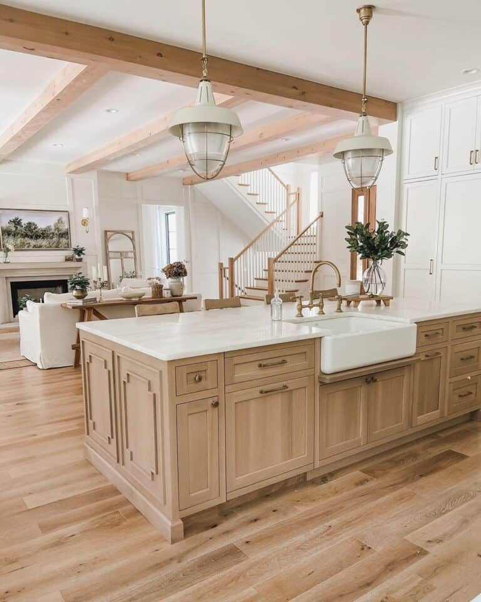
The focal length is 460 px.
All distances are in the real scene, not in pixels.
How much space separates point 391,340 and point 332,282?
5.67 meters

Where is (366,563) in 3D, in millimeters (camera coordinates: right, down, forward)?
(552, 1153, 2002)

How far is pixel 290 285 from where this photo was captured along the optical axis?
340 inches

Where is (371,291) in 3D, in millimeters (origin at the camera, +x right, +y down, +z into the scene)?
(1068, -79, 3705)

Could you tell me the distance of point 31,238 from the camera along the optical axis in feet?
27.8

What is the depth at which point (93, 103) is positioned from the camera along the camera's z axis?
5051 mm

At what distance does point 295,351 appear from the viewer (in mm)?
2486

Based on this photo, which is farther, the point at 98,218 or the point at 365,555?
the point at 98,218

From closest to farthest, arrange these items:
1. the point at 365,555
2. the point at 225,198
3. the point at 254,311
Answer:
the point at 365,555 → the point at 254,311 → the point at 225,198

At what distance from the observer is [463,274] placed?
4715 millimetres

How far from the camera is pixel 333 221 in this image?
823cm

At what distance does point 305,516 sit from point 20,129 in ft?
18.2

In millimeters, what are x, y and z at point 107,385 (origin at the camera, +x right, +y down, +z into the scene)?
(-766, 488, 2619)

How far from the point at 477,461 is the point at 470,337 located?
0.97 metres

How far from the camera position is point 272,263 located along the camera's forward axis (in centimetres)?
827

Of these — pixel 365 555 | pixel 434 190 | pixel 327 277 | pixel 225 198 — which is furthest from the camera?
pixel 225 198

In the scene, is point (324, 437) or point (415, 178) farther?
point (415, 178)

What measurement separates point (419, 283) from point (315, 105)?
2.25 m

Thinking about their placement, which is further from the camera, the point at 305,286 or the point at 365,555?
the point at 305,286

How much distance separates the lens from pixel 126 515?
2396 mm

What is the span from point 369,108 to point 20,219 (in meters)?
6.47

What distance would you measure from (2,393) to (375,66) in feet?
15.2

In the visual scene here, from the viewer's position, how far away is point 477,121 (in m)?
4.45
